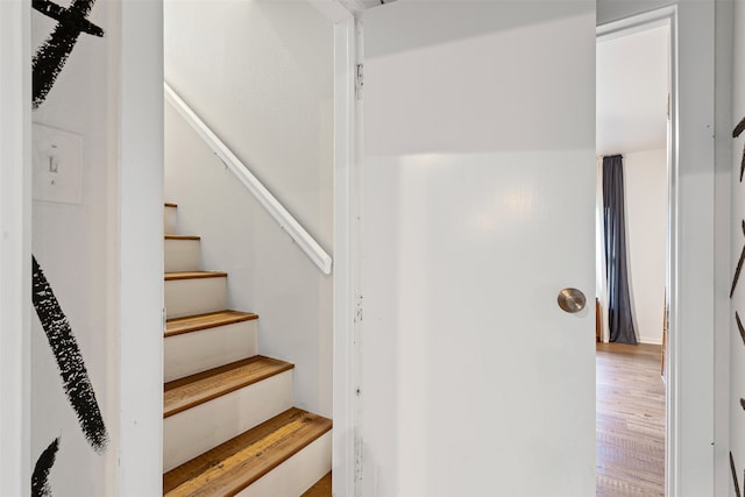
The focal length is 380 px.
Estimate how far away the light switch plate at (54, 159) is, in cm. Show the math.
Endpoints: (57, 128), (57, 203)
Actual span ≈ 11.7 cm
Span in pixels = 203 − 128 = 75 px
Depth = focal length × actual span / span in pixels = 380 × 11.7 / 75 = 59.3 cm
